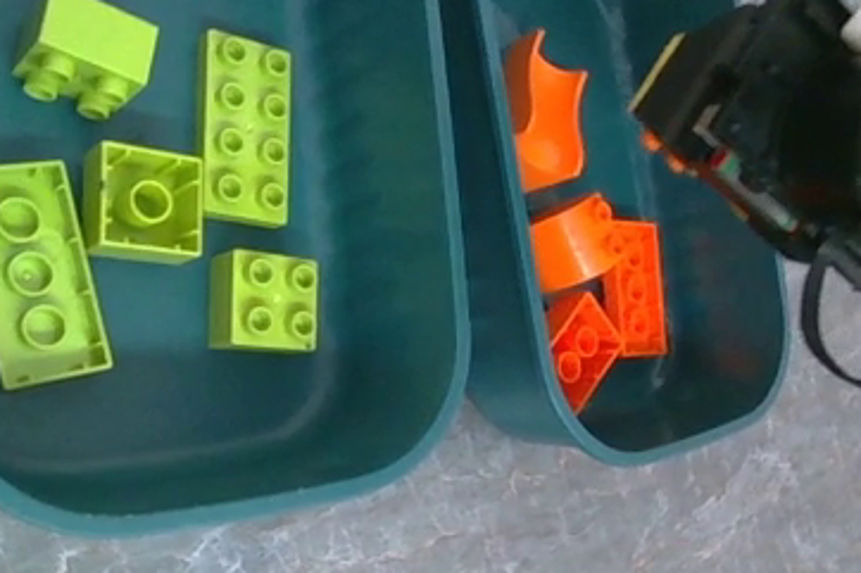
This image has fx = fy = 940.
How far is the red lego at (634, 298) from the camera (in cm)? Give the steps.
Physical span ≈ 6.5 cm
Endpoints: (628, 221), (640, 356)
Span in the image = √((640 − 628)² + (356 − 221)²) = 136 px
Depth = focal length × physical span ÷ span in the image = 940 × 6.5 ÷ 136 = 44.9 cm
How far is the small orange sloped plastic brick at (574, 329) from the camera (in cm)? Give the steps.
Physical span ≈ 4.0 cm
Endpoints: (559, 299), (601, 382)
Span in the image = √((601 − 559)² + (382 − 299)²) = 93 px
Depth = focal length × physical span ÷ span in the image = 940 × 4.0 ÷ 93 = 40.4 cm
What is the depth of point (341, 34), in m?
0.34
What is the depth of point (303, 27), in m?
0.35
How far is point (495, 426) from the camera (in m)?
0.40
